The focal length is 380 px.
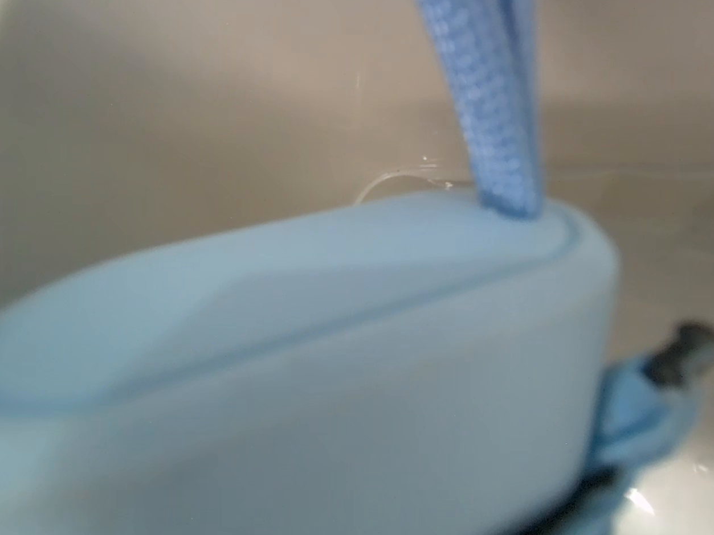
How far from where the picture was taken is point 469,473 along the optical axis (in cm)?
5.1

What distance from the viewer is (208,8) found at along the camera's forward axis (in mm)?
56

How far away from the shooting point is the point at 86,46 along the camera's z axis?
0.055 meters

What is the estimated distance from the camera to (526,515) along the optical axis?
5.9 centimetres

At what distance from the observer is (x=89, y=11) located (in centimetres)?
5.3

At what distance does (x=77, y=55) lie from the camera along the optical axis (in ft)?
0.181
